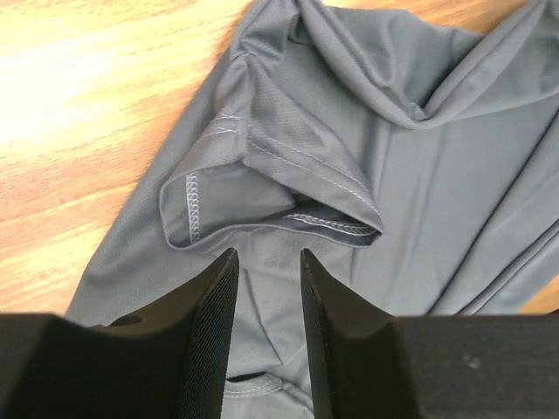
What's nearer the camera in this picture, the spot at (258, 319) or the spot at (123, 294)? the spot at (123, 294)
How much further from the lens than the spot at (269, 158) is the spot at (450, 33)? 34 millimeters
Tell me by how much the spot at (298, 80) is farther from the camera than the spot at (195, 316). 109 millimeters
